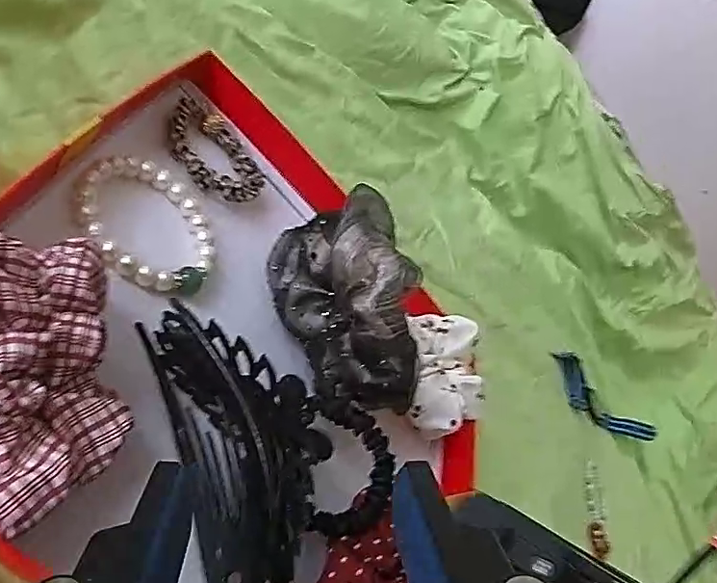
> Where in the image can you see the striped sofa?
striped sofa not found
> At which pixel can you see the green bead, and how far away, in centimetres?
189,281, 23.8 cm
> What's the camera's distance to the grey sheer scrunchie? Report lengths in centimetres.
24.3
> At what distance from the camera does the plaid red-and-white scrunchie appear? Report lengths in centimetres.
14.3
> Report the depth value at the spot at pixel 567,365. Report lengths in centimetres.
62.0
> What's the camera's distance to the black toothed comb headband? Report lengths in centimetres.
19.0
